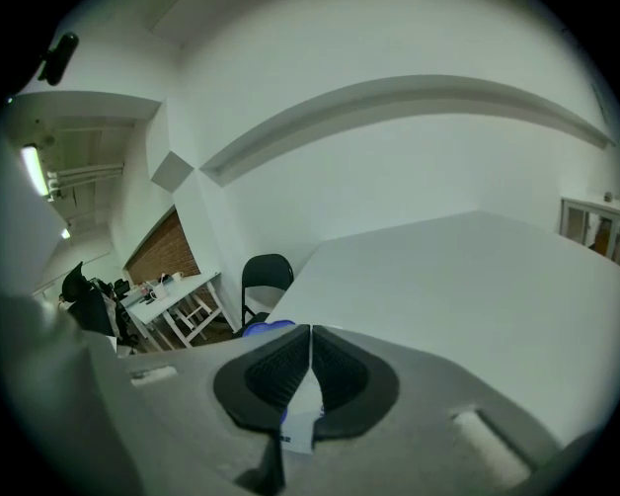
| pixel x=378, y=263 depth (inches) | 17.2 |
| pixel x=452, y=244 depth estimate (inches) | 14.6 |
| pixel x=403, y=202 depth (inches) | 26.6 |
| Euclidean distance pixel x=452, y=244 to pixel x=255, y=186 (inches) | 40.4 |
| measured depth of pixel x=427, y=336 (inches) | 6.7 |
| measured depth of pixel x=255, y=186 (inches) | 34.4 |
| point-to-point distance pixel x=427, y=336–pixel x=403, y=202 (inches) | 27.5 |
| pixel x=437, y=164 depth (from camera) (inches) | 21.6 |
